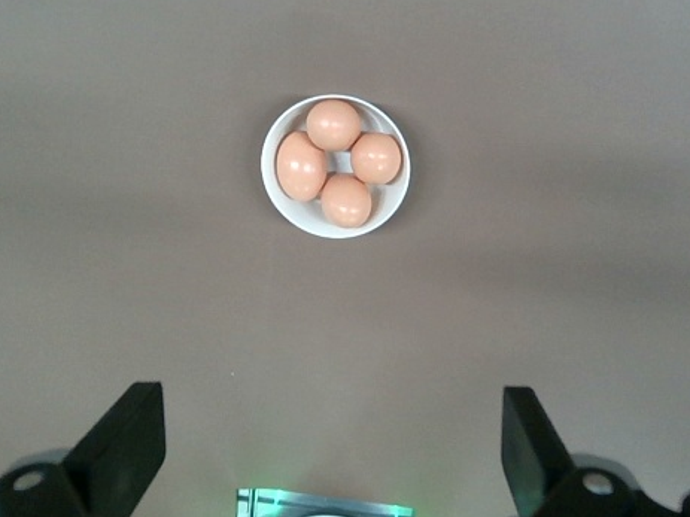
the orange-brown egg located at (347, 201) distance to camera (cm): 47
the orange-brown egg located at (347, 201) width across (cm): 4
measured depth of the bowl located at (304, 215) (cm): 49
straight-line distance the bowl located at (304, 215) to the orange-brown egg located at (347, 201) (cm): 4
